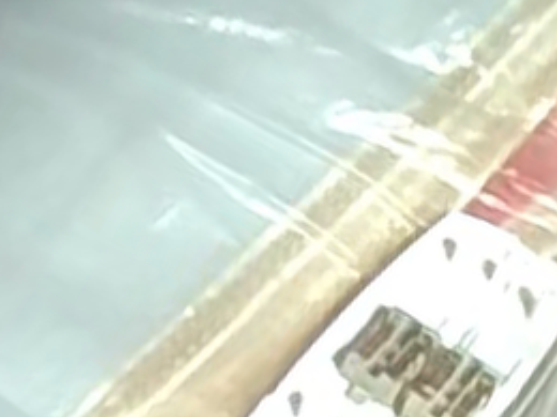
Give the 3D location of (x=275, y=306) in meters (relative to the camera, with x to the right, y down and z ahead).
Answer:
(-0.001, 0.027, 0.402)

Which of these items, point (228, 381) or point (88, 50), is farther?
point (88, 50)

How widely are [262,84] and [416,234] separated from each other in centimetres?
6.3

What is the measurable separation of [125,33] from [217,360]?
103mm

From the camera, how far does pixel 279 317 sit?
0.401 metres

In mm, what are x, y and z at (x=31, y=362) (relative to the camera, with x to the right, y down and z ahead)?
(-61, 38, 370)

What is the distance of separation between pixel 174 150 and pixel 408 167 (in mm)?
72

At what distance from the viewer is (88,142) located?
0.407 meters

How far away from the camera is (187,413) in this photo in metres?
0.376

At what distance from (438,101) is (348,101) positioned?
0.101 feet

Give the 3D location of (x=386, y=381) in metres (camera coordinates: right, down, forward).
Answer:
(0.028, 0.045, 0.388)

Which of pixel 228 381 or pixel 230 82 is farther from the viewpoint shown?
pixel 230 82

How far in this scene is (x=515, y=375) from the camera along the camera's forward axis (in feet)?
1.310

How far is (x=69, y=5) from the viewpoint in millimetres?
431

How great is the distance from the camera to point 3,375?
36.7cm

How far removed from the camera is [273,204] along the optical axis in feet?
1.361

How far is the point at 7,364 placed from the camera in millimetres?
369

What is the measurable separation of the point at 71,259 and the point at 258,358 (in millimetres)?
55

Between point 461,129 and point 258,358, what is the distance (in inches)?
4.13

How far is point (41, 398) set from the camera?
366mm
